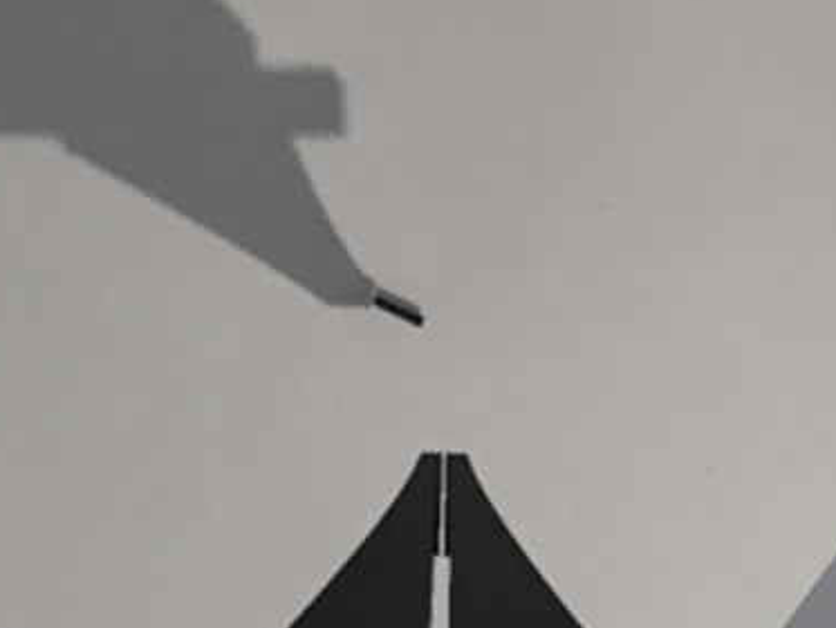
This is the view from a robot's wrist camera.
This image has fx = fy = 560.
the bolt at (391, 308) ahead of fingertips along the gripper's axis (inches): 1.4
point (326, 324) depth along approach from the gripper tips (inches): 1.6
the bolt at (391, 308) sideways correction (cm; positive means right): -1.6
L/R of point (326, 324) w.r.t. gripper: left
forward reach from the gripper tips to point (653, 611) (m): 0.042
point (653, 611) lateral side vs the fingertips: right
